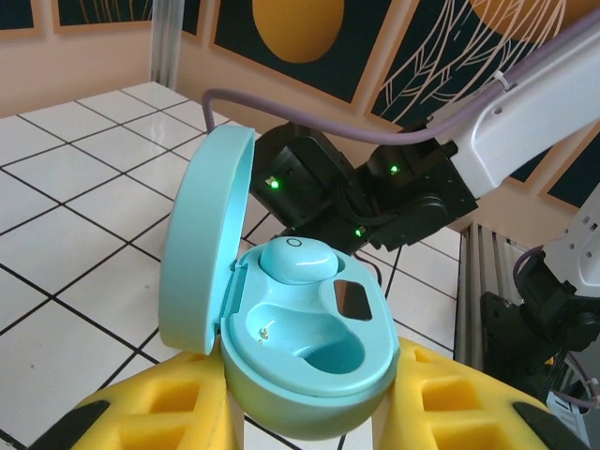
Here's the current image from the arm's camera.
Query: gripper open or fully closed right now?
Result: open, with the case between the fingers
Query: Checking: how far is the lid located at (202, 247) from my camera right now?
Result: Approximately 73 mm.
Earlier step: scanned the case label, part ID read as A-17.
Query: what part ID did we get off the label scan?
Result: A-17
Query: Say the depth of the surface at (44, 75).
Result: Approximately 579 mm.
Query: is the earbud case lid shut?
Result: no, it's open
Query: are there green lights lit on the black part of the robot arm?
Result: yes, they're lit
